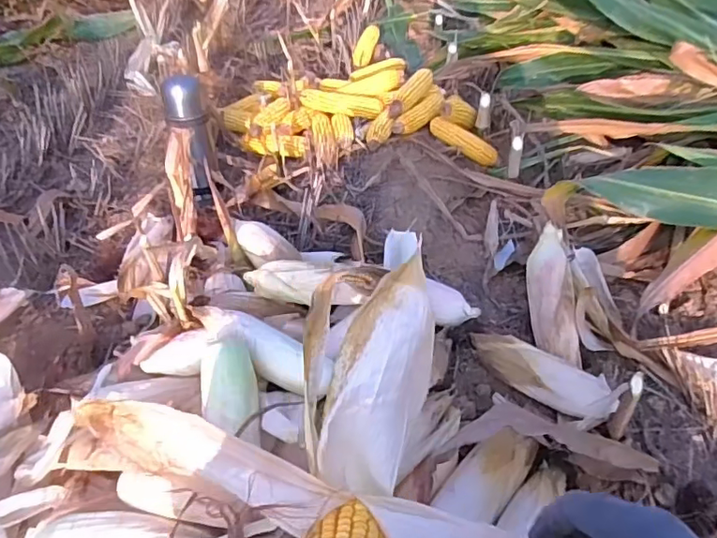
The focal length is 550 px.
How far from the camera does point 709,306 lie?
1005 millimetres

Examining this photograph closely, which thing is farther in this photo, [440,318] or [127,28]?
[127,28]

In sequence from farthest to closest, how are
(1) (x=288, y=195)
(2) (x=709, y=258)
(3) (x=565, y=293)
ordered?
(1) (x=288, y=195)
(2) (x=709, y=258)
(3) (x=565, y=293)

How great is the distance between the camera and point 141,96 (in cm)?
170.4

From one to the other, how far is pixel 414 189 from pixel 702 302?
0.607 m

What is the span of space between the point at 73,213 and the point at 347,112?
72.8cm

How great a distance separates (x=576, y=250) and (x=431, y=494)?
0.568 m

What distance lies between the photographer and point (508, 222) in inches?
42.83

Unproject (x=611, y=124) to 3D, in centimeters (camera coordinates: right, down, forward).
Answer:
(58.1, -33.2, 126.2)

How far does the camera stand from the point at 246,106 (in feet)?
5.118

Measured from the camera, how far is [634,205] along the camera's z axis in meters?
1.066

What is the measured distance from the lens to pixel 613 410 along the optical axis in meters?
0.815

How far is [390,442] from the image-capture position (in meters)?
0.382

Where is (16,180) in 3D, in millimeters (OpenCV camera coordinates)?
(-839, -217, 1350)

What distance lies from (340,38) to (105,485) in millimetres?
1586

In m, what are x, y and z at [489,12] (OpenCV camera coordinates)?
(0.469, -0.916, 1.967)

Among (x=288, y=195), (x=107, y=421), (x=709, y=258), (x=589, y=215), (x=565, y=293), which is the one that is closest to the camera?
(x=107, y=421)

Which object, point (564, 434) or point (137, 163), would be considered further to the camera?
point (137, 163)

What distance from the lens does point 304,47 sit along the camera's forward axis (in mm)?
1952

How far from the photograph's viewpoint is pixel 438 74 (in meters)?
1.725

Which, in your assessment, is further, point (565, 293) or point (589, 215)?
point (589, 215)

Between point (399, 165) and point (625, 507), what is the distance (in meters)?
1.030

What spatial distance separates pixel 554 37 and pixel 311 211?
109.7 cm
